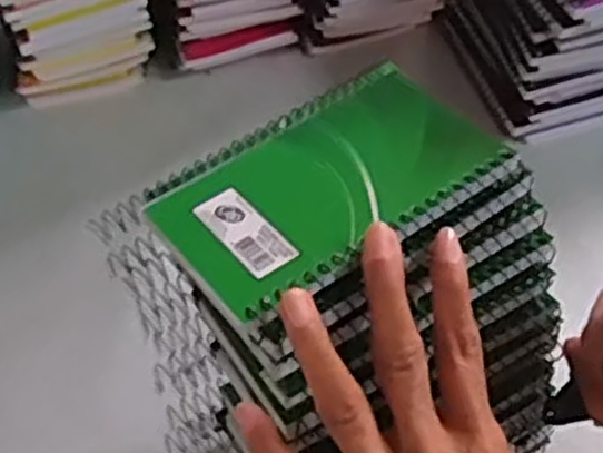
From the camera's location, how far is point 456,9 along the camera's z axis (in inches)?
24.22

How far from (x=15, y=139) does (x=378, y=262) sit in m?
0.385

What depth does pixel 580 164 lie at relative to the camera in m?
0.526

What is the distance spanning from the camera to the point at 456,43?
614 mm

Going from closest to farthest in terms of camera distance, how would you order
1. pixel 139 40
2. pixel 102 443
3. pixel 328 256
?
pixel 328 256, pixel 102 443, pixel 139 40

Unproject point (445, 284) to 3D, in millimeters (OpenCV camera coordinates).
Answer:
(54, 22, 315)

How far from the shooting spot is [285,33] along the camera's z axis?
0.644m

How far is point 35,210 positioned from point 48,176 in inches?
1.19

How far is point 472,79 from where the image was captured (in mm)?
594

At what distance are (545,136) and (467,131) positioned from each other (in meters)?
0.205

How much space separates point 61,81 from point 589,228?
0.378 meters

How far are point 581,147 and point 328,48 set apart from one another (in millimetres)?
203

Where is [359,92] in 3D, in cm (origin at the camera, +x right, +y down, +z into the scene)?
(2.7, -5.9, 39.1)

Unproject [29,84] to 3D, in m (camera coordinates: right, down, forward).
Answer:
(-0.189, -0.098, 0.629)

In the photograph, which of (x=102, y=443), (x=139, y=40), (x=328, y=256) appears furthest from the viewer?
(x=139, y=40)

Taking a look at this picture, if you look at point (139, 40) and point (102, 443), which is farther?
point (139, 40)

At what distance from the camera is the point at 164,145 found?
1.959 ft

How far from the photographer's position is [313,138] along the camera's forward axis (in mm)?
369

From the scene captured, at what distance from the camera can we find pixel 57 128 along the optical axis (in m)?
0.612

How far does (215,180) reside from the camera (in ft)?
1.174

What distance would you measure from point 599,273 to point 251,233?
234 millimetres
